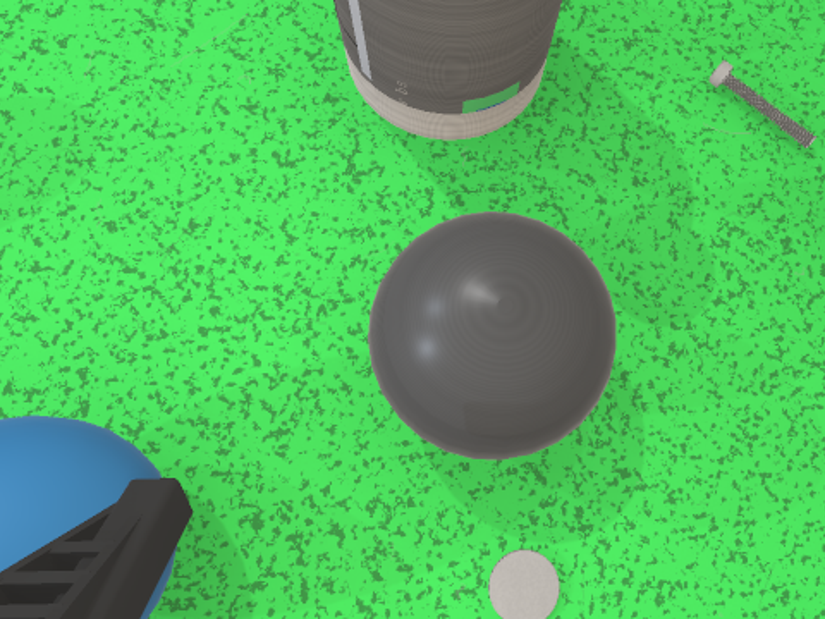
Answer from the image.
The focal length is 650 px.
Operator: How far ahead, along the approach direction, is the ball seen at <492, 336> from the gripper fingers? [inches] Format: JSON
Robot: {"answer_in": 1.3}
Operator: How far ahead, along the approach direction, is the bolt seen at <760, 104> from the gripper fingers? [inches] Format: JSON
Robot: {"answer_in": 5.5}
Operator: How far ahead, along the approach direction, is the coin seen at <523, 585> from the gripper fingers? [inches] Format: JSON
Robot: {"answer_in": 1.3}
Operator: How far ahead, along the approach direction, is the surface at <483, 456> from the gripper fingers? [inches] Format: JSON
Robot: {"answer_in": 1.3}
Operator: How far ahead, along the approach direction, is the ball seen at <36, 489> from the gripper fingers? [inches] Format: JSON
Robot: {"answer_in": 0.5}
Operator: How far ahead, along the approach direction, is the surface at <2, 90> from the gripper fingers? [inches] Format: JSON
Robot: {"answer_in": 4.8}
